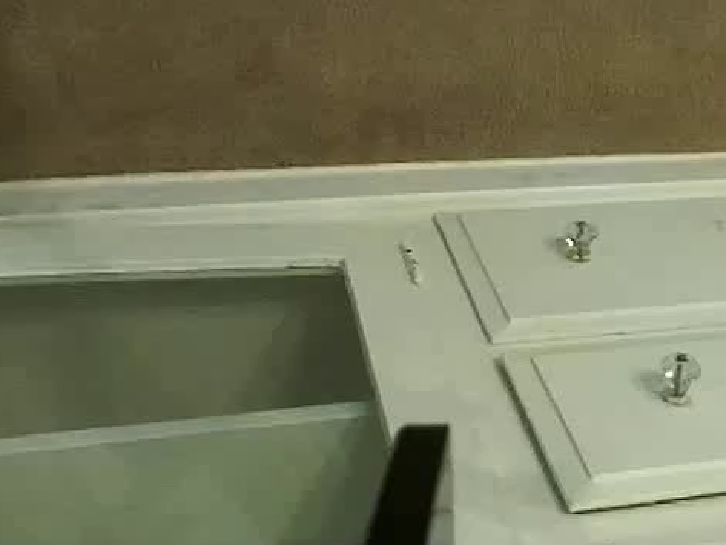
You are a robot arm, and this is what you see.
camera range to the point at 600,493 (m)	0.708
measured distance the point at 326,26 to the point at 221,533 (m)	0.512
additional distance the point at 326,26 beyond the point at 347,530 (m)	0.211
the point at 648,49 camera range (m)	1.192
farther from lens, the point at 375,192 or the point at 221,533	point at 375,192
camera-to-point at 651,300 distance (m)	0.930
